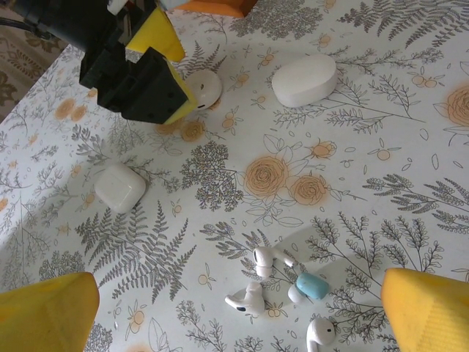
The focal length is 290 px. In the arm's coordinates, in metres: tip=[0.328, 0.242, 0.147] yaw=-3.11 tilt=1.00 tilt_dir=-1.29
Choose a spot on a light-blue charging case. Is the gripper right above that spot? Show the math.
Light-blue charging case: at (314, 286)
Where the gripper would land: (307, 311)
Error right in the image ≈ 0.008 m
Error up in the image ≈ 0.015 m
Image right, in the arm's axes = (cos(yaw), sin(yaw)) = (cos(-3.11), sin(-3.11)) = (-1.000, -0.032)
Image up, in the arm's axes = (-sin(yaw), cos(yaw)) = (0.032, -1.000)
Move = error right · image right + error up · image up = 0.008 · (-1.000, -0.032) + 0.015 · (0.032, -1.000) = (-0.008, -0.015) m
Goal = tip + move = (0.328, 0.242) + (-0.008, -0.015) = (0.320, 0.227) m
Distance to move = √((-0.008)² + (-0.015)²) = 0.017 m
Lined up (within 0.02 m)? 0.017 < 0.02, so yes
